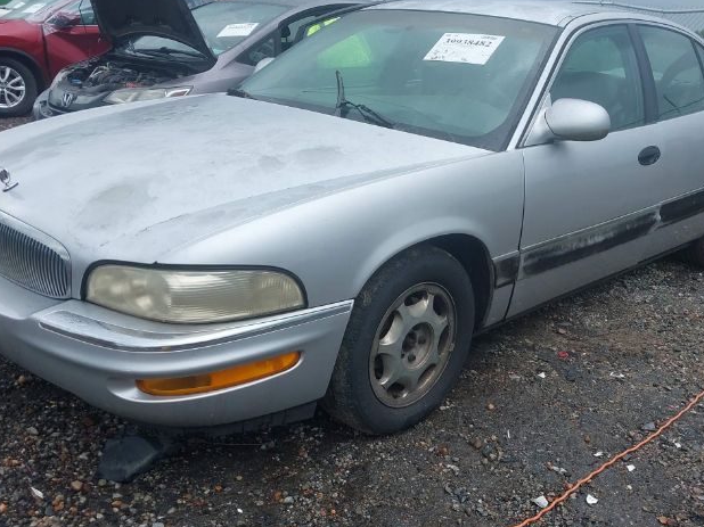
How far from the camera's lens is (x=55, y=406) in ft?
10.2

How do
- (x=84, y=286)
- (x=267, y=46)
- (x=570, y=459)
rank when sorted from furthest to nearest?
(x=267, y=46) > (x=570, y=459) > (x=84, y=286)

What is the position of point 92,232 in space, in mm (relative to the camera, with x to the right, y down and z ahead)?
(-794, -95, 2531)

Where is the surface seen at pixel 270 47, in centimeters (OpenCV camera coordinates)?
(-68, -181, 683)

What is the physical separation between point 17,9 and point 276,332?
10188mm

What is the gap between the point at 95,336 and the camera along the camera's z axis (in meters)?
2.37

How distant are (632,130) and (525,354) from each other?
1.17 meters

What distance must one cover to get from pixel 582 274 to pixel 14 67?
815 centimetres

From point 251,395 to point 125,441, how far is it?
565 mm

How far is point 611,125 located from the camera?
3.67 m

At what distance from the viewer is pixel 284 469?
2.82 m

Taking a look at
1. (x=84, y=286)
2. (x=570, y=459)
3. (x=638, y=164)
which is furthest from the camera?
(x=638, y=164)

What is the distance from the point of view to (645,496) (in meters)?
2.78

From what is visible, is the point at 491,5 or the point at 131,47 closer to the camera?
the point at 491,5

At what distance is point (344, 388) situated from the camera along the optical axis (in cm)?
275

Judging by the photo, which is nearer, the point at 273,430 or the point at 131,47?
the point at 273,430

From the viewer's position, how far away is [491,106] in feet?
11.0

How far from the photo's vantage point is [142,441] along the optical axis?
2768 mm

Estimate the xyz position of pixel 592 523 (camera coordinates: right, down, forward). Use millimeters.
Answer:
(783, 844, 2633)

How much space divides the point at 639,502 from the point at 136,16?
17.0 feet

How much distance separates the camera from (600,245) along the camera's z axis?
12.1 ft

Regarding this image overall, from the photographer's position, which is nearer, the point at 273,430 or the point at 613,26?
the point at 273,430

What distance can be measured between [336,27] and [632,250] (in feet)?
6.23
